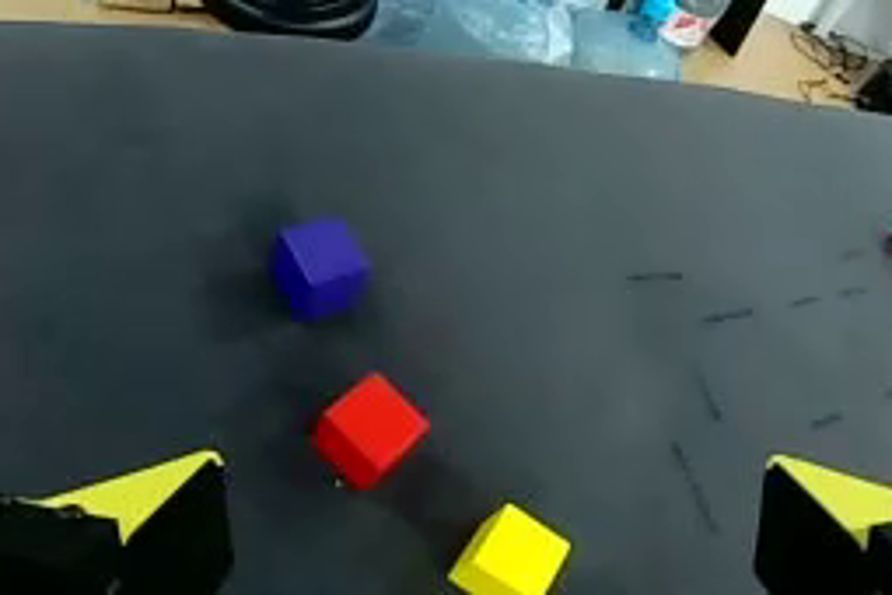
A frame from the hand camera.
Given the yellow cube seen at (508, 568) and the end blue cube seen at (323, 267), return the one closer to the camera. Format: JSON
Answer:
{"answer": "yellow cube"}
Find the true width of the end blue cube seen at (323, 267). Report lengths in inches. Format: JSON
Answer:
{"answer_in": 1.4}
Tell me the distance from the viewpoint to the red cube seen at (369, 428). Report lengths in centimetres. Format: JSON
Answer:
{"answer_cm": 26.1}
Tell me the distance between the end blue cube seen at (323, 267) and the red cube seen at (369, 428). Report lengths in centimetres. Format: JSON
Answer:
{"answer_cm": 7.4}
